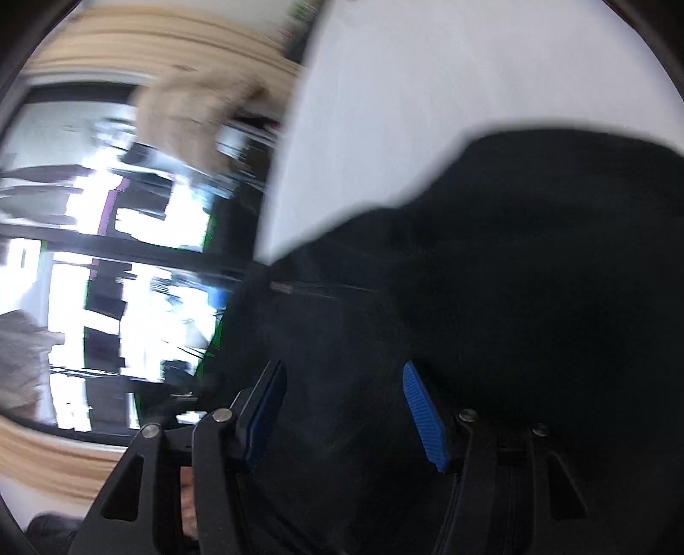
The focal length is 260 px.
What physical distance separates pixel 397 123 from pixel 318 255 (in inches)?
5.69

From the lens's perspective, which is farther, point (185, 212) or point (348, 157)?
point (185, 212)

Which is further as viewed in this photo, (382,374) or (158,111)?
(158,111)

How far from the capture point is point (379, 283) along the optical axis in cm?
17.1

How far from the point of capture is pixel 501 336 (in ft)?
0.330

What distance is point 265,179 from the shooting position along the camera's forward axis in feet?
4.792

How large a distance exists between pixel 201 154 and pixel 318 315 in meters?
1.115

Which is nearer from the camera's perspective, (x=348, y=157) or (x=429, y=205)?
(x=429, y=205)

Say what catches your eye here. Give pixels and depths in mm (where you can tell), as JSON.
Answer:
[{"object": "big window", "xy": [106, 234]}, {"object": "pants", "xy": [513, 256], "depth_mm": 100}]

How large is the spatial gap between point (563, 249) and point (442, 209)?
0.077m

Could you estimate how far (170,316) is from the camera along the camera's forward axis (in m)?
2.218

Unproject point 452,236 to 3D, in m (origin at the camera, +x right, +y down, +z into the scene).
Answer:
(0.062, -0.024, 0.136)

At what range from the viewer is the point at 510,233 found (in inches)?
4.16

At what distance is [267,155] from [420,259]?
5.420 feet

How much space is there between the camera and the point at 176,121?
0.802 m

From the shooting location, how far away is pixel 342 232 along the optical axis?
219 mm

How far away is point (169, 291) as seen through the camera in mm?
2208

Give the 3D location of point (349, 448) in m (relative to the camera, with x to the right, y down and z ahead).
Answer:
(0.005, 0.122, 0.156)
